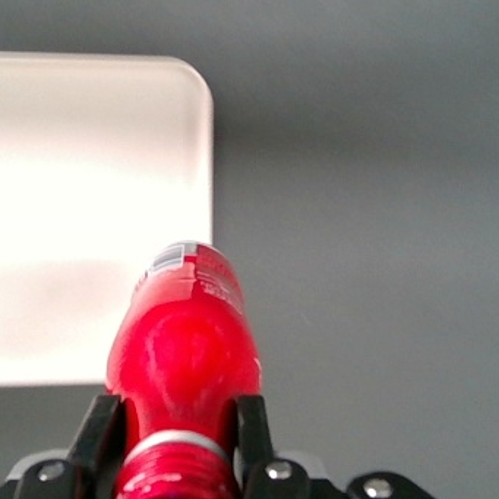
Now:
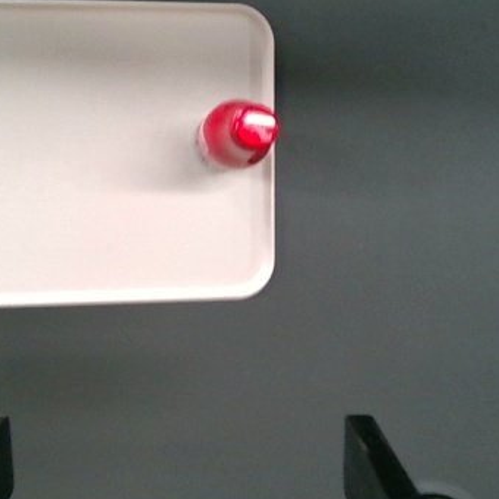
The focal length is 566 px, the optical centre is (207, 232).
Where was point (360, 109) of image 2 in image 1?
[309, 172]
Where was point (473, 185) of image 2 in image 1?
[434, 256]
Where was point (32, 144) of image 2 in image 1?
out of view
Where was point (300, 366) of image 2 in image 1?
hidden
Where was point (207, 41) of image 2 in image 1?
[137, 99]
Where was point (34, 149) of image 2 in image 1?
out of view
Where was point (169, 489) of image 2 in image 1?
out of view
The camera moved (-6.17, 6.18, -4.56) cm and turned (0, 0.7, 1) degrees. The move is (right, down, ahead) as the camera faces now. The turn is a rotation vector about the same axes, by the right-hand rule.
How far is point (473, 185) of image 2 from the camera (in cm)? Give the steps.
Match in image 1: (434, 256)
Lens distortion: small
Corrected for the turn = (434, 256) rotated by (0, -0.7, -1) degrees = (426, 252)
Parallax in y = 252 - 185 = 67 px
Pixels from centre = 252 - 232 = 20 px
Depth = (focal length * move down - pixels from centre * move ahead) / parallax = (566 * 6.18 - 20 * (-4.56)) / 67 = (3497.88 - (-91.2)) / 67 = 3589.08 / 67 = 53.6 cm
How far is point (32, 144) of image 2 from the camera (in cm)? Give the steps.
Match in image 1: out of view, so can't triangulate
Estimated depth: about 47.9 cm
